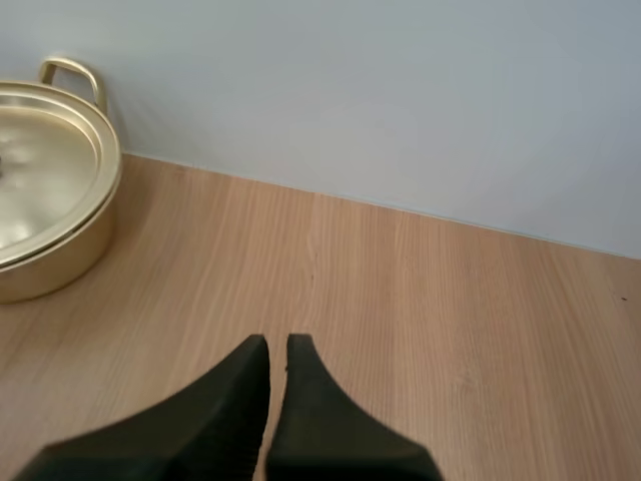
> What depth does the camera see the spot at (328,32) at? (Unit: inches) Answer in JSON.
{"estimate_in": 10.1}
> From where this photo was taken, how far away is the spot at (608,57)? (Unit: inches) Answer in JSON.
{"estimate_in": 9.8}
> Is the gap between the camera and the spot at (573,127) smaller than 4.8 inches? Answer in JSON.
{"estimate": false}
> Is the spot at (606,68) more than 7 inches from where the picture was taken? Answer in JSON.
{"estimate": true}
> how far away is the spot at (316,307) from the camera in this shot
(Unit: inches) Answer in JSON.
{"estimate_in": 12.6}
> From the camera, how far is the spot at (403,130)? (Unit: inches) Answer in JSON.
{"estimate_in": 12.5}
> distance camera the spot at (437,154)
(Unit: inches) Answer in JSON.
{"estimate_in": 13.1}
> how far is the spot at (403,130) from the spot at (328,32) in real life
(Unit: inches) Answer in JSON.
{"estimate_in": 3.9}
